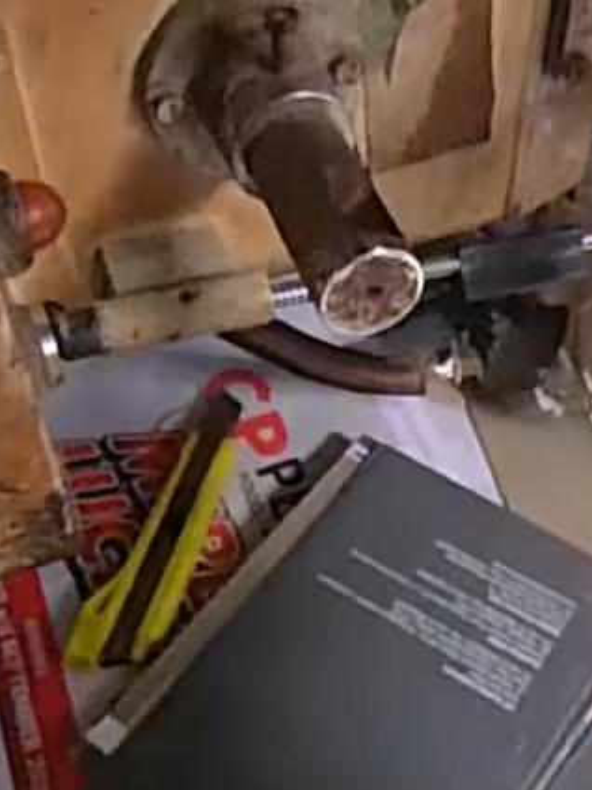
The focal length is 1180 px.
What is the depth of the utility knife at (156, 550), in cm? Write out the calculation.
Edge pixels: (238, 401), (81, 670)
True size parallel to the image plane ≈ 15.4 cm
Apparent size = sqrt((238 - 81)^2 + (670 - 401)^2) = 311 px
Distance from the camera = focal length * true size / apparent size = 1180 * 15.4 / 311 = 58.4 cm
